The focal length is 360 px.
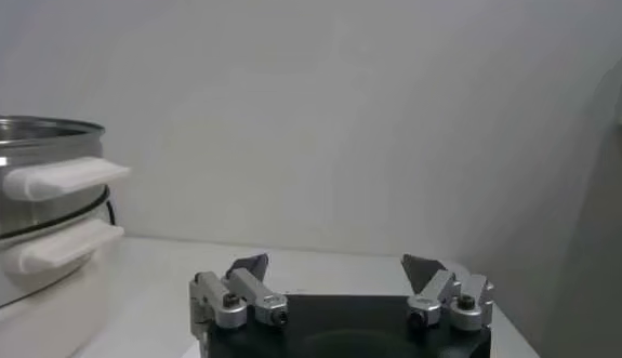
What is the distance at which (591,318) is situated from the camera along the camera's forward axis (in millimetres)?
659

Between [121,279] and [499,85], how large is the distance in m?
0.642

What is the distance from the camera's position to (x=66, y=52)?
60.4 centimetres

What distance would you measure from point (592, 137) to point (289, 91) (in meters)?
0.510

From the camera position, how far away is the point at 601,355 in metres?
0.679

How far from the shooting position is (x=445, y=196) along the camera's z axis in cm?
61.7

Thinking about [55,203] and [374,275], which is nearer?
[55,203]

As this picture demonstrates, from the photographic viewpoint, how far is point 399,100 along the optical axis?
1.917ft

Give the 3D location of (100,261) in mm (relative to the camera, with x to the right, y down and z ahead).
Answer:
(-227, 89, 390)

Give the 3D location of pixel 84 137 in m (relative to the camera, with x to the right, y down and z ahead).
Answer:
(-0.204, -0.037, 0.326)

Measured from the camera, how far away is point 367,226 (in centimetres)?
63.7

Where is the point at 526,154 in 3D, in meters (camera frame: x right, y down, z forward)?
(0.363, -0.042, 0.592)

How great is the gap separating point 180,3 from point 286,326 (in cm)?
58.1

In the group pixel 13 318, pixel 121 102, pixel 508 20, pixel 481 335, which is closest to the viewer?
pixel 481 335

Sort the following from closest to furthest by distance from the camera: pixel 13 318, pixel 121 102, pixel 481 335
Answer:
pixel 481 335, pixel 13 318, pixel 121 102

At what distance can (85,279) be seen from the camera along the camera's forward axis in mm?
357

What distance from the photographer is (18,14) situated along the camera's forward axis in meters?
0.595

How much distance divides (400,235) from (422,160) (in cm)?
13.9

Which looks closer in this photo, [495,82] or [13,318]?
[13,318]

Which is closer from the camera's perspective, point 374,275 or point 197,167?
point 374,275

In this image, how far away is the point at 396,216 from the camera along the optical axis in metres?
0.630

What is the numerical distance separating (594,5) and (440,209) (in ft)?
1.285
